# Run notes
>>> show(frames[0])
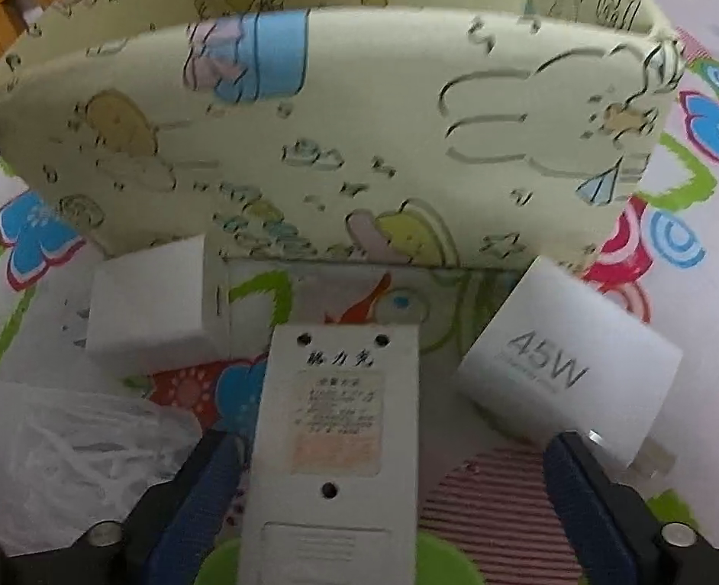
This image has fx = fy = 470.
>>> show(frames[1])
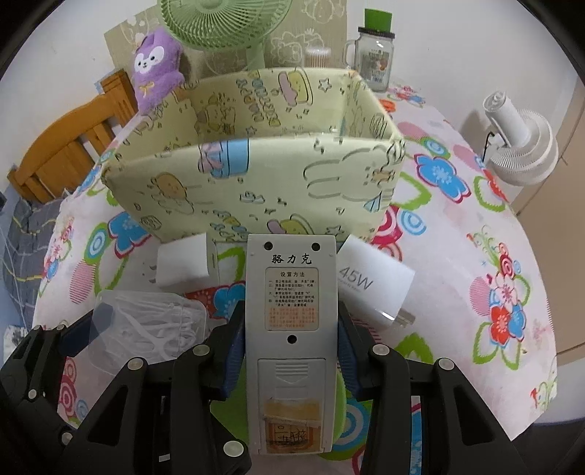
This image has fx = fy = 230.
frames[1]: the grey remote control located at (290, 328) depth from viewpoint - 0.10 meters.
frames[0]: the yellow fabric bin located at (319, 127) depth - 0.10 meters.
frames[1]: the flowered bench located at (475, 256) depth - 0.17 meters.
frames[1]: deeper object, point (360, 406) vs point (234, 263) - Point (234, 263).
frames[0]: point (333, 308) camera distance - 0.16 meters.
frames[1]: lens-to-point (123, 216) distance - 0.22 meters.
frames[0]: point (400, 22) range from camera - 0.08 meters.
